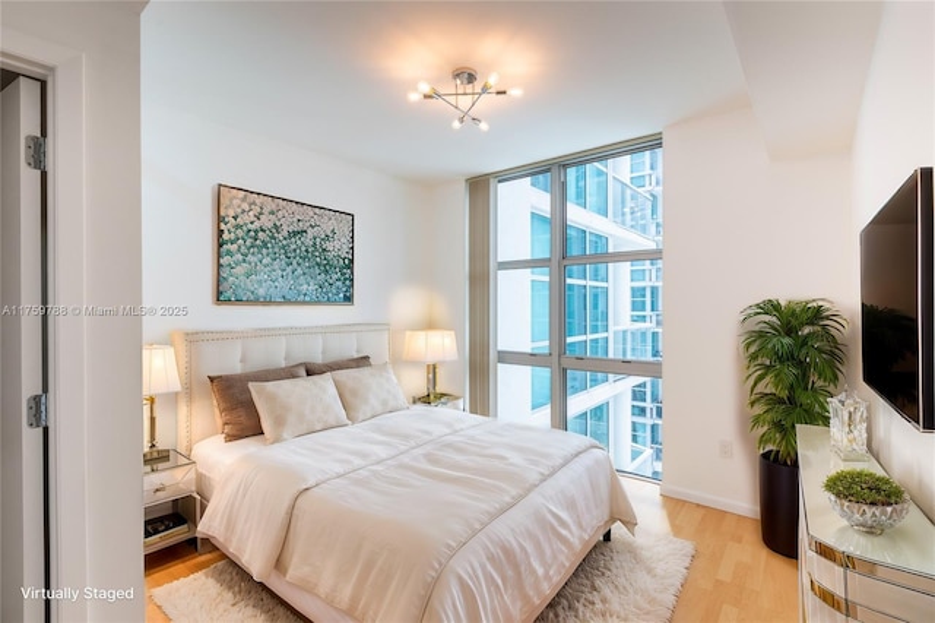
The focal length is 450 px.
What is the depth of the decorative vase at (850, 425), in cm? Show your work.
Edge pixels: (848, 390), (848, 461)
Actual span: about 29.7 cm
Apparent span = 461 - 390 = 71 px
Depth = focal length * actual span / apparent span = 450 * 29.7 / 71 = 188.2 cm
